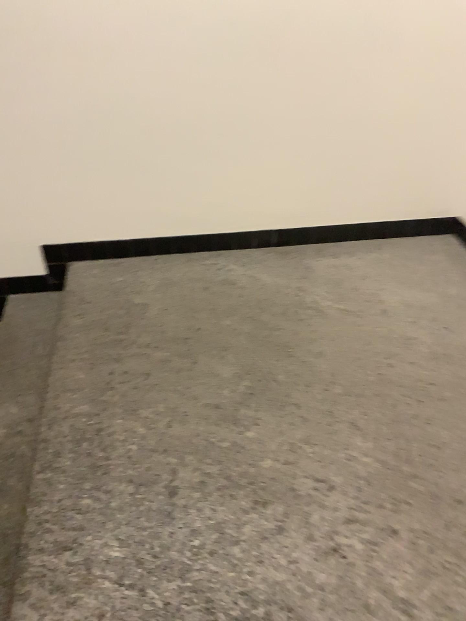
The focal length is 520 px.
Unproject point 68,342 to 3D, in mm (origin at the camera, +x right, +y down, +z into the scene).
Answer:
(-616, 144, 1944)

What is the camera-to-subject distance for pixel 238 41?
196cm

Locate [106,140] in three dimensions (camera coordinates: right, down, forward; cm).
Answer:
(-51, -66, 210)

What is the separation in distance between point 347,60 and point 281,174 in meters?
0.53

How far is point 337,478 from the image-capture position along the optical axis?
1504 millimetres

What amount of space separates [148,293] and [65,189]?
1.85 ft

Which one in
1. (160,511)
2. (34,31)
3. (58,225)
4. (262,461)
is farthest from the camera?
(58,225)

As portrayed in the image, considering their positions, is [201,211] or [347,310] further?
[201,211]

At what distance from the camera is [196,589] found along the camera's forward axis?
1.25 m

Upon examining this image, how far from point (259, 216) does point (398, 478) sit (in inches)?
53.9

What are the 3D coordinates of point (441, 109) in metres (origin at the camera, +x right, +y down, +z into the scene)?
(0.92, -0.85, 2.27)

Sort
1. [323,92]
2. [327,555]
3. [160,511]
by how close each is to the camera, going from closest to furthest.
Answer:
1. [327,555]
2. [160,511]
3. [323,92]

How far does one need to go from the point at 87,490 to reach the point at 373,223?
184 cm

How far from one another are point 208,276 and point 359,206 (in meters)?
0.83

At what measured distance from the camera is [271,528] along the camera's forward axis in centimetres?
138

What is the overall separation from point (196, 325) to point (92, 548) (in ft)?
3.01

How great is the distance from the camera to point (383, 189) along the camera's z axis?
2.48 m

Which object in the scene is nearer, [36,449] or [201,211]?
[36,449]

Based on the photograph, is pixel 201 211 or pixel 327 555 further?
pixel 201 211

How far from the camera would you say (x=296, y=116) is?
2.18 m

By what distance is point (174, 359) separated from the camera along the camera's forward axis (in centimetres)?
188

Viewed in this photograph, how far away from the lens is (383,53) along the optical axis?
2.09 meters

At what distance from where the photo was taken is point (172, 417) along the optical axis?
65.7 inches
